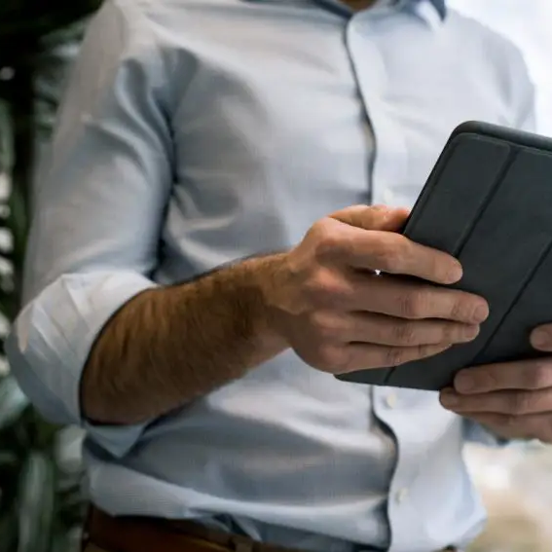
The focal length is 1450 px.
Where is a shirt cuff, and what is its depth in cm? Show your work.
Pixel: (70, 346)
Edges: (65, 423), (76, 274)
Span in the image = sqrt((76 - 65)^2 + (423 - 274)^2) = 149 px
Physical span: about 12.1 cm
Distance from the camera = focal length * physical span / span in the image = 1450 * 12.1 / 149 = 117.8 cm
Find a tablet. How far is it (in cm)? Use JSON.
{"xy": [524, 236], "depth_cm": 98.6}
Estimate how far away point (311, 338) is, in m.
0.978
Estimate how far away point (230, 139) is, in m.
1.230
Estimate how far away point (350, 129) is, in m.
1.267
